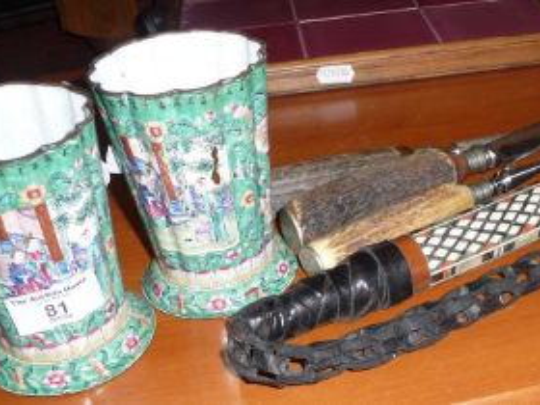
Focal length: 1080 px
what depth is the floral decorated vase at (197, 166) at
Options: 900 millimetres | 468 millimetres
468 millimetres

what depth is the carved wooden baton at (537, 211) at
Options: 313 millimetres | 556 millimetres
556 millimetres

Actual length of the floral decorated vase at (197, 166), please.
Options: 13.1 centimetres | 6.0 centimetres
13.1 centimetres

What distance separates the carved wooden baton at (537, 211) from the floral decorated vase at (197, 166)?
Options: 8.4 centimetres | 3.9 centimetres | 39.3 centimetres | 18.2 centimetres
18.2 centimetres

